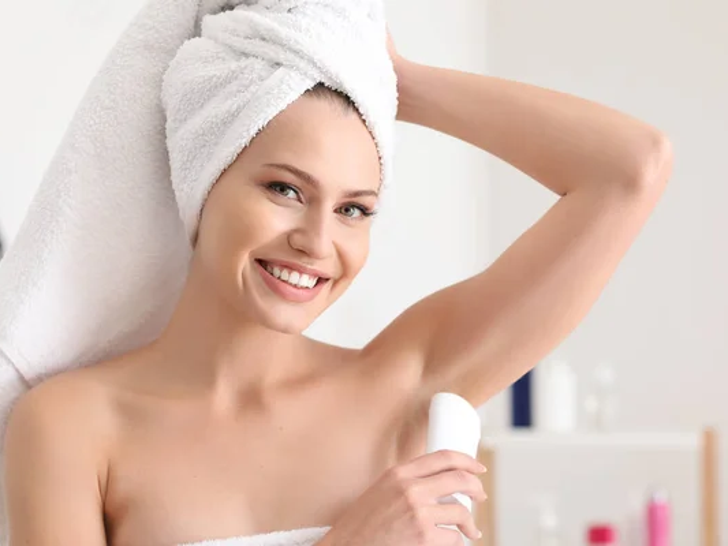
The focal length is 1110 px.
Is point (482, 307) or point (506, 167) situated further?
point (506, 167)

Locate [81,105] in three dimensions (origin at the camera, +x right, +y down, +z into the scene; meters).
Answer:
(-0.22, -0.13, 0.87)

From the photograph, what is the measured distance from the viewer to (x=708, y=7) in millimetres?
2754

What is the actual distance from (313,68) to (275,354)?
9.2 inches

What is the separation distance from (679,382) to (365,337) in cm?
100

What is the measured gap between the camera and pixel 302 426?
867mm

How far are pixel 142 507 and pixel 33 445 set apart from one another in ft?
0.30

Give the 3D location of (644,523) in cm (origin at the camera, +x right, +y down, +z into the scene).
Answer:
(56, 51, 224)

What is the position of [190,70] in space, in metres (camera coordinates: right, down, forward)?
(-0.13, -0.15, 0.82)

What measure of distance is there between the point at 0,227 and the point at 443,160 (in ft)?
4.60

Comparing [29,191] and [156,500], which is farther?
[29,191]

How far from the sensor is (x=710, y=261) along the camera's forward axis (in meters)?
2.69

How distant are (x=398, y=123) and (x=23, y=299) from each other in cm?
141

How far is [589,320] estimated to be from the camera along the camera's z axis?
274cm

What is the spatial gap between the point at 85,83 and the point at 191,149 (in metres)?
0.56

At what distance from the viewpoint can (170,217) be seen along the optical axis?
90 cm

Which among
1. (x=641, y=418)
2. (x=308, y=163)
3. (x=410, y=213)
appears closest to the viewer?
(x=308, y=163)

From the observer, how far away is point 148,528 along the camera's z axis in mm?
808

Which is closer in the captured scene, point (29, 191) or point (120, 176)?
point (120, 176)

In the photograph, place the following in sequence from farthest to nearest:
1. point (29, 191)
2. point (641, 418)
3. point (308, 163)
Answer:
point (641, 418), point (29, 191), point (308, 163)

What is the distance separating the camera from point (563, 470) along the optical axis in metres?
2.34

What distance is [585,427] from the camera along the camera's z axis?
2613 mm

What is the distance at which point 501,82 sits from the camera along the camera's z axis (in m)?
0.90
